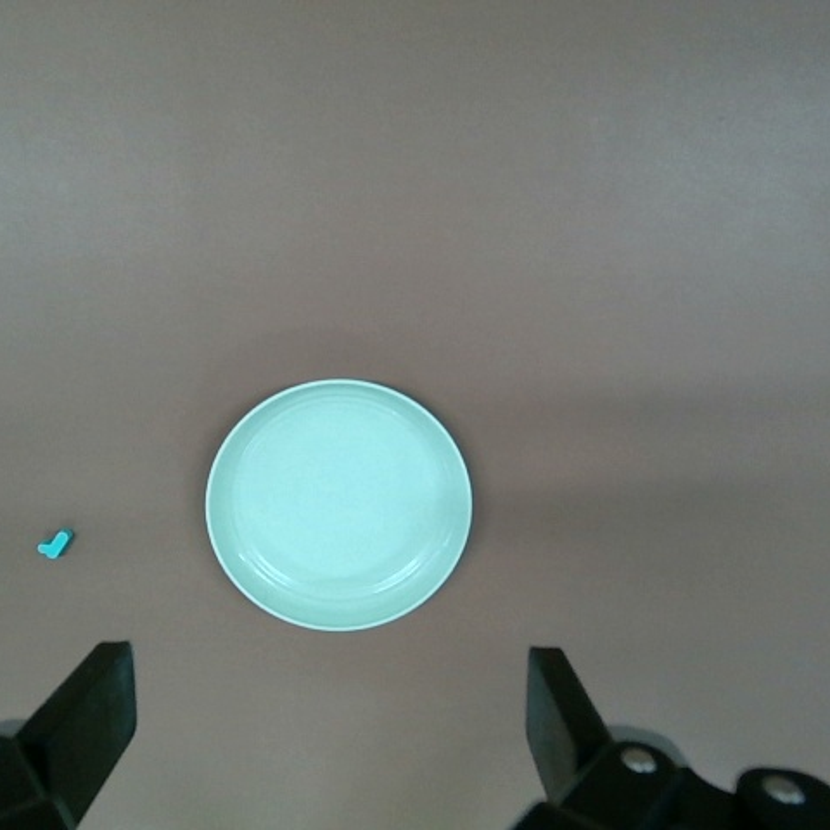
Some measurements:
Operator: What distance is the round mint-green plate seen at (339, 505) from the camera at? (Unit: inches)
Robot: 20.4
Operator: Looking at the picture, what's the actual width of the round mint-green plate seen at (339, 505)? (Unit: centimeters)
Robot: 19.7
